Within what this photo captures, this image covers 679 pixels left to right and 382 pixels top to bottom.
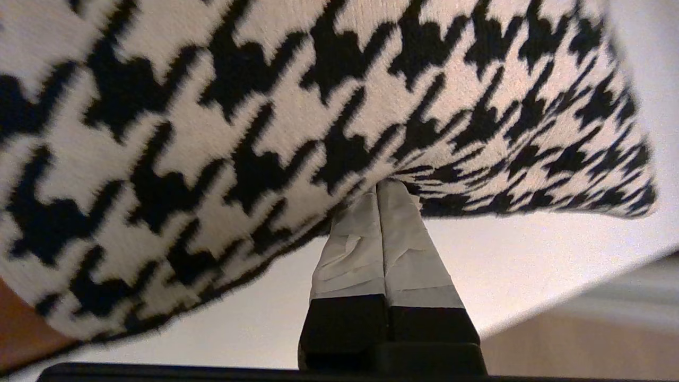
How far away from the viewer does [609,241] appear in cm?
27.6

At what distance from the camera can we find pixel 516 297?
0.775 feet

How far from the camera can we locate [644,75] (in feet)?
1.116

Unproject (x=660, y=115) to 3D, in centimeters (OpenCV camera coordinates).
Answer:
(31.8, -7.6, 33.6)

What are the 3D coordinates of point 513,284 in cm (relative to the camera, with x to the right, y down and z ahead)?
(12.2, 6.4, 23.8)

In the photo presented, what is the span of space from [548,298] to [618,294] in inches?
9.60

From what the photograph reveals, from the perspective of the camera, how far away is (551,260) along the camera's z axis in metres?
0.253

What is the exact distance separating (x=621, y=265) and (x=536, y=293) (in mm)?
93

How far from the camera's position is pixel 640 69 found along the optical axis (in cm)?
33.9

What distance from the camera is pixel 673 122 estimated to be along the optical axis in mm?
339

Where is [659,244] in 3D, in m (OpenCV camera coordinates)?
(0.275, 0.045, 0.291)

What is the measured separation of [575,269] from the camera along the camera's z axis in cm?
25.8

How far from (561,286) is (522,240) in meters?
0.044

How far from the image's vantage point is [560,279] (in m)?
0.251

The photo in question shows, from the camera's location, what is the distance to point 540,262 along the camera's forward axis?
0.250 m
